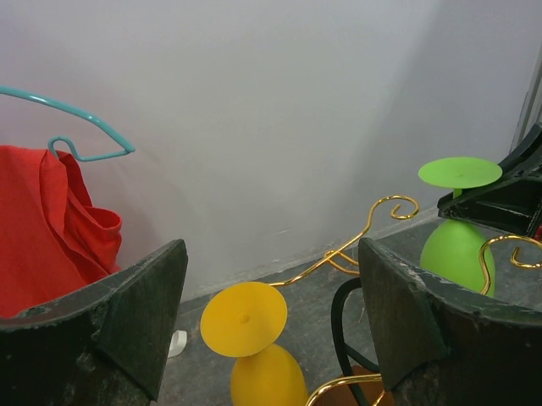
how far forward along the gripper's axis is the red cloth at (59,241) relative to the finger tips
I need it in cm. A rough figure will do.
Approx. 11 centimeters.

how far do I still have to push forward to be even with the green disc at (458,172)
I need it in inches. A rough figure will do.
It's 6 inches.

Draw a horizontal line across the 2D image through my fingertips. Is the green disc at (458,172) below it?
No.

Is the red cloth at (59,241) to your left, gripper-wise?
Yes

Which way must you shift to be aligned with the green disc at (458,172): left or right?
From what I can see, right.

